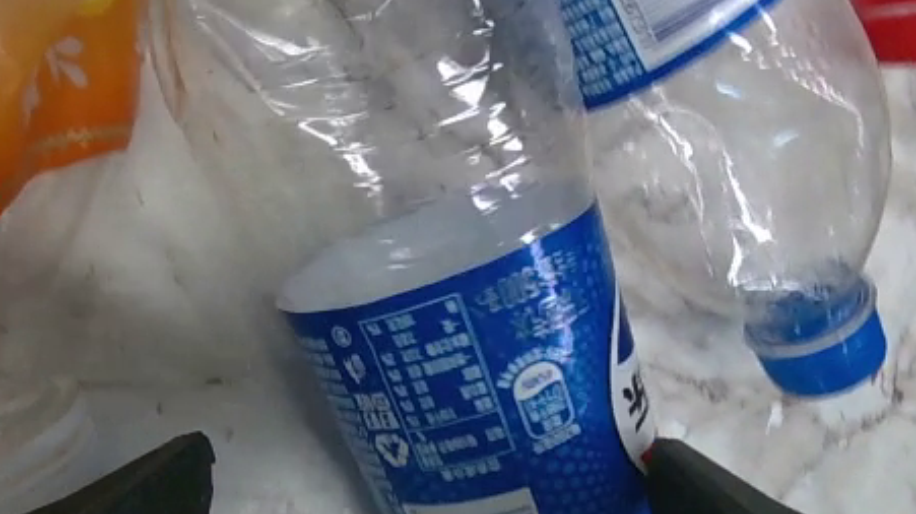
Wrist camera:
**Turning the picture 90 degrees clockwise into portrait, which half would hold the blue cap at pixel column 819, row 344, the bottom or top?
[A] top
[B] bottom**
[B]

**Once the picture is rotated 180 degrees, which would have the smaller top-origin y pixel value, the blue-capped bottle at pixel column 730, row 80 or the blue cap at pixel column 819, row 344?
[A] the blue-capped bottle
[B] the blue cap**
[B]

